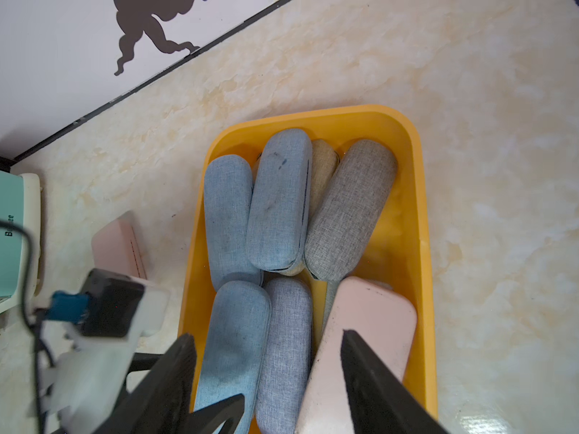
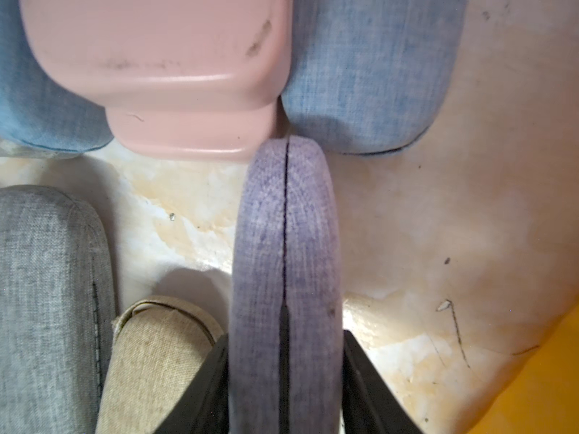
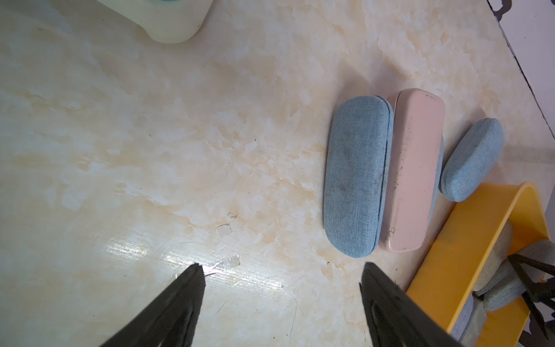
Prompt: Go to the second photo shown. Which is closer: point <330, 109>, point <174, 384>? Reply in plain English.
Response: Weighing point <330, 109> against point <174, 384> for camera distance, the nearer is point <330, 109>.

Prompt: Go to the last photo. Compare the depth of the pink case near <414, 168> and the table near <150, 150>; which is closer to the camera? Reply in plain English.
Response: Measured from the camera, the closer of the pink case near <414, 168> and the table near <150, 150> is the table.

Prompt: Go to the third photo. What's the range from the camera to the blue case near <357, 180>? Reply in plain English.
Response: Along the camera's viewing axis, the blue case near <357, 180> is 19.0cm out.

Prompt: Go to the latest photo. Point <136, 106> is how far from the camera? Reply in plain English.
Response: Point <136, 106> sits 15.2cm from the camera.

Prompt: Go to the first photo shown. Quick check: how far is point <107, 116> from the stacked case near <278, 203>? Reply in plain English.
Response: The distance of point <107, 116> from the stacked case near <278, 203> is about 54.0cm.

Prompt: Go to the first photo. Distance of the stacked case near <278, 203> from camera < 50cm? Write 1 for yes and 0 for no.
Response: 1

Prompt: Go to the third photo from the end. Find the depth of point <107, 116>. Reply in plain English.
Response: The distance between the lens and point <107, 116> is 53.1cm.

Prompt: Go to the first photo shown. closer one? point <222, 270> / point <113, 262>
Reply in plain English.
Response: Between point <222, 270> and point <113, 262>, the one closer to the camera is point <222, 270>.

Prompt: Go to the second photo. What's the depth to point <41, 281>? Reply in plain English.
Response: The photo places point <41, 281> at a depth of 10.4cm.

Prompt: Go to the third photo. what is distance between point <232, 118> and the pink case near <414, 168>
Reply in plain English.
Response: A straight line from point <232, 118> to the pink case near <414, 168> would be 18.7cm long.

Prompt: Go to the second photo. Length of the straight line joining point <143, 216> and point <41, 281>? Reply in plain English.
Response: Point <143, 216> and point <41, 281> sit about 4.7cm from each other.

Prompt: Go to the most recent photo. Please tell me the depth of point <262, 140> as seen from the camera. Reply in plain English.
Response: The camera is separated from point <262, 140> by 19.4cm.

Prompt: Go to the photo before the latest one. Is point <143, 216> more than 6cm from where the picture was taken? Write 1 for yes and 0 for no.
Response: 1

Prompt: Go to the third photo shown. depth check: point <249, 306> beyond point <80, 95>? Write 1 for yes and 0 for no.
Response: 1

